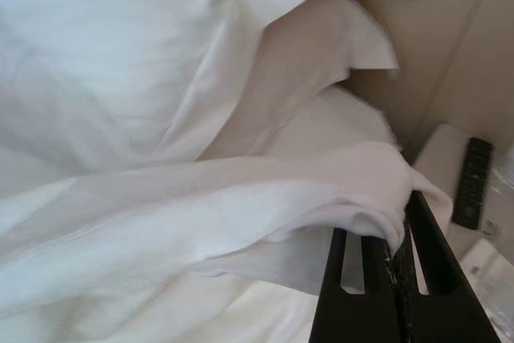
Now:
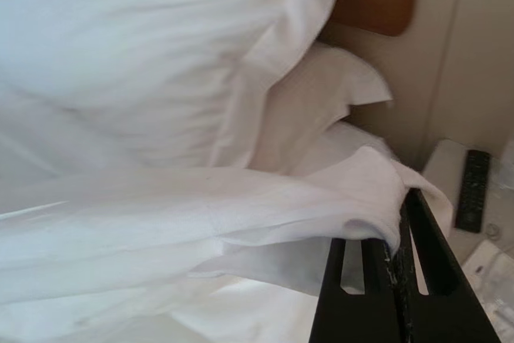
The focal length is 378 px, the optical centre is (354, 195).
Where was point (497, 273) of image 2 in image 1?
[493, 277]
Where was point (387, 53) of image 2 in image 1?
[402, 13]
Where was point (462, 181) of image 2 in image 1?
[462, 171]
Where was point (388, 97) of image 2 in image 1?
[393, 65]
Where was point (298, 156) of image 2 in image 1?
[287, 118]
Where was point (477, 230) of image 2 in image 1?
[475, 227]
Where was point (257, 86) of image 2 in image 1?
[253, 19]
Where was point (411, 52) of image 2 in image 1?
[430, 16]
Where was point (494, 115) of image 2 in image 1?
[508, 102]
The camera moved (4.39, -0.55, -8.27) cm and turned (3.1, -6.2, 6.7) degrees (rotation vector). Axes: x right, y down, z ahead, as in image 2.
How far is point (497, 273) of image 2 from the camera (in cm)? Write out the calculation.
In image 1: (493, 277)
Lens distortion: small
With the camera's turn undone = (493, 277) rotated by (-3.1, 6.2, -6.7) degrees = (554, 283)
Shift in x = 554 - 497 = 57 px
Pixels from centre = 554 - 354 = 200 px
Depth = (focal length × move right - pixels from centre × move ahead) / shift = (378 × 4.39 - 200 × (-8.27)) / 57 = (1659.42 - (-1654)) / 57 = 3313.42 / 57 = 58.1 cm
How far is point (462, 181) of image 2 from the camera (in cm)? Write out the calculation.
In image 1: (462, 171)
Lens distortion: small
With the camera's turn undone = (462, 171) rotated by (-3.1, 6.2, -6.7) degrees = (505, 176)
Shift in x = 505 - 462 = 43 px
Pixels from centre = 505 - 354 = 151 px
Depth = (focal length × move right - pixels from centre × move ahead) / shift = (378 × 4.39 - 151 × (-8.27)) / 43 = (1659.42 - (-1248.77)) / 43 = 2908.19 / 43 = 67.6 cm
